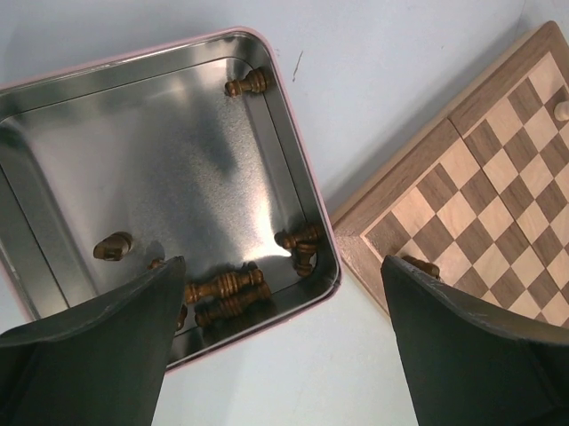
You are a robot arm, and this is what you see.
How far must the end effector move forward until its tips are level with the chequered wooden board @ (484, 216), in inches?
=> 4in ahead.
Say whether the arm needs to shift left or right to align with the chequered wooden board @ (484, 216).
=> Easy: right.
